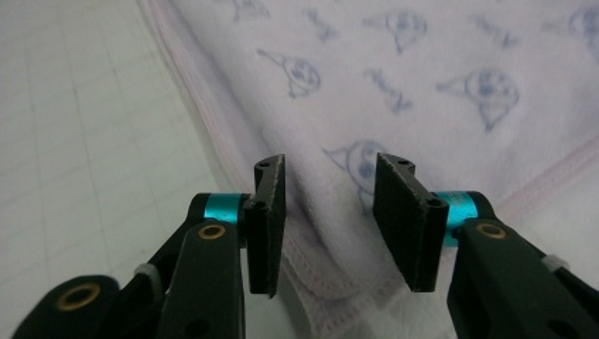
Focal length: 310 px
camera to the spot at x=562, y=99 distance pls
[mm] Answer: 132 millimetres
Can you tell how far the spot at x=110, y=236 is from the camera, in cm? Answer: 12.6 centimetres
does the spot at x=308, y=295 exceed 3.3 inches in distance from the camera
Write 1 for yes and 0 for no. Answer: 1
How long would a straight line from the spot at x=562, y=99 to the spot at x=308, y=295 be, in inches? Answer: 5.4 inches
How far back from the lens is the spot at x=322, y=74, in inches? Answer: 6.1 inches
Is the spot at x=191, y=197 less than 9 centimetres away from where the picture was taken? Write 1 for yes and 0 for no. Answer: 0
